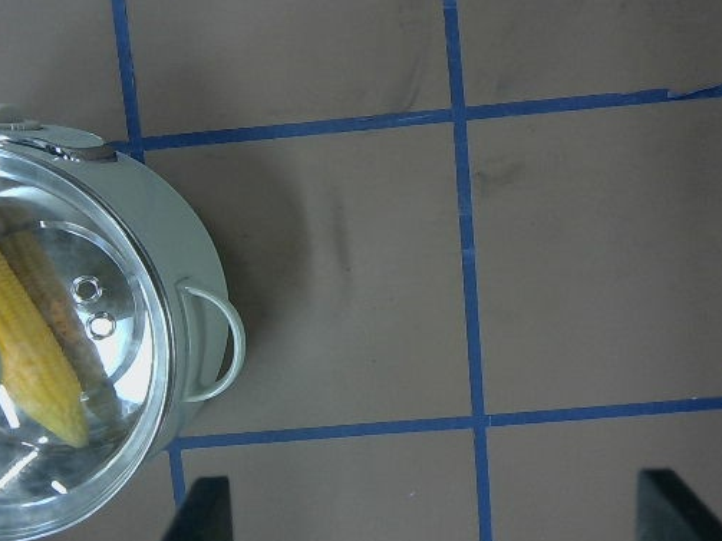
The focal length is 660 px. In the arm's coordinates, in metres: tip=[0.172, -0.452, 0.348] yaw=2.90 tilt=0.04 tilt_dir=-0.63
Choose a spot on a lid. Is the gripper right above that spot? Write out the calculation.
Lid: at (42, 333)
Going straight down, the gripper lands at: (413, 281)
Gap right in the picture ≈ -0.244 m
Gap up in the picture ≈ -0.020 m
Picture right, in the arm's axes = (cos(yaw), sin(yaw)) = (cos(2.90), sin(2.90)) = (-0.971, 0.239)
Picture up, in the arm's axes = (-sin(yaw), cos(yaw)) = (-0.239, -0.971)
Move = gap right · picture right + gap up · picture up = -0.244 · (-0.971, 0.239) + (-0.020) · (-0.239, -0.971) = (0.242, -0.039) m
Target = tip + move = (0.172, -0.452) + (0.242, -0.039) = (0.414, -0.491) m
Distance to move = √(0.242² + (-0.039)²) = 0.245 m
Lined up (within 0.02 m)? 0.245 ≥ 0.02, so no
